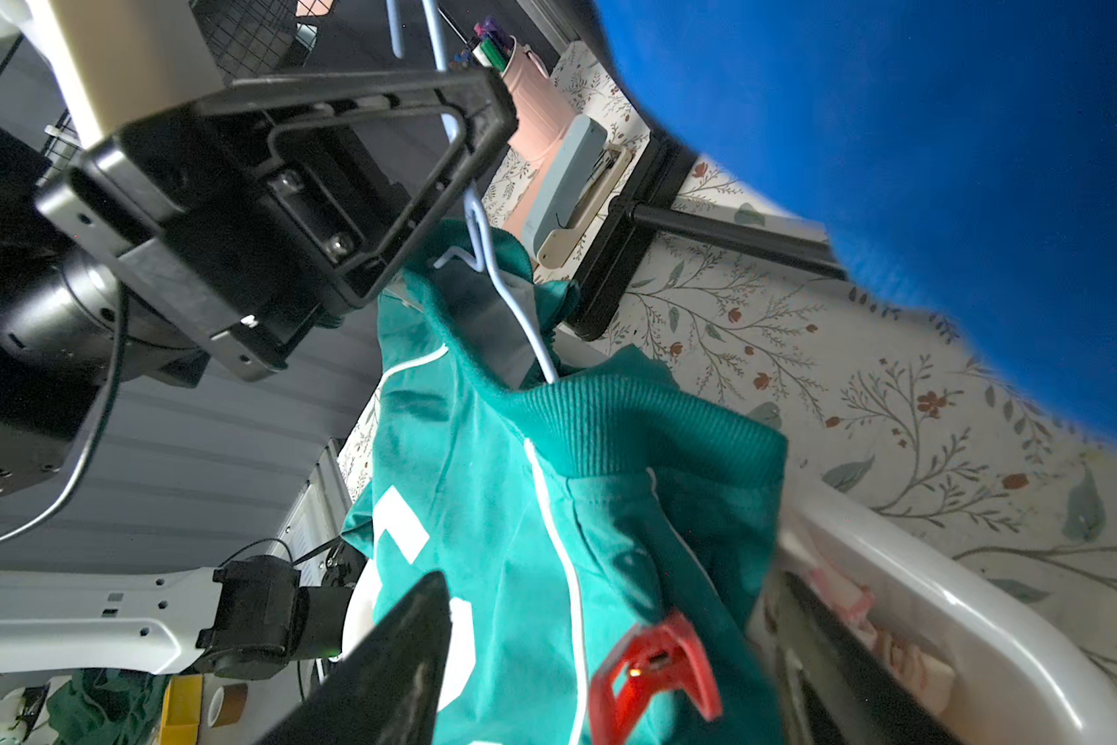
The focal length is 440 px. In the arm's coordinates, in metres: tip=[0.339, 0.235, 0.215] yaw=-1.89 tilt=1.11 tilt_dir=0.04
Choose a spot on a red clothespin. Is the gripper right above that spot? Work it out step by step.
Red clothespin: at (657, 656)
Spot straight below the gripper: (721, 606)
Gap right in the picture: about -0.011 m
Gap up in the picture: about -0.012 m
Picture right, in the arm's axes = (cos(yaw), sin(yaw)) = (cos(-1.89), sin(-1.89)) = (-0.314, -0.949)
Picture up, in the arm's axes = (-sin(yaw), cos(yaw)) = (0.949, -0.314)
Move = gap right * picture right + gap up * picture up = -0.011 * (-0.314, -0.949) + (-0.012) * (0.949, -0.314) = (-0.008, 0.014) m
New position = tip + move = (0.339, 0.235) + (-0.008, 0.014) = (0.331, 0.249) m
Length of the move = sqrt((-0.008)^2 + 0.014^2) = 0.016 m
Lined up (within 0.02 m)? 0.016 < 0.02, so yes
